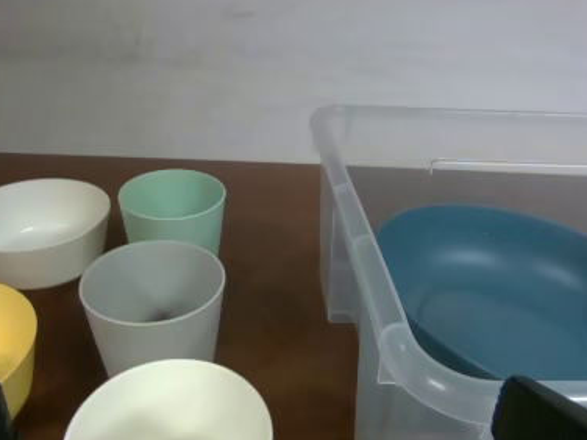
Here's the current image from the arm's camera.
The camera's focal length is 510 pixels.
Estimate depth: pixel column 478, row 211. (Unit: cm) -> Approx. 39.4 cm
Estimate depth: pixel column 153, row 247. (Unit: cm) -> Approx. 29.7 cm
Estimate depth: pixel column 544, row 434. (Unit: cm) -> Approx. 8.3 cm
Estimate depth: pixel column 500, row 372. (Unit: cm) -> Approx. 33.0 cm
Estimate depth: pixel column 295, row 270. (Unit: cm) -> Approx. 43.5 cm
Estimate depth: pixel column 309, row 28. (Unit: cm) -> Approx. 56.4 cm
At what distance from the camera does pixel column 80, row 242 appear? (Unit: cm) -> Approx. 37.4 cm
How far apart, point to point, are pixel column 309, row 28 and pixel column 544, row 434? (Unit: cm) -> Approx. 54.1 cm
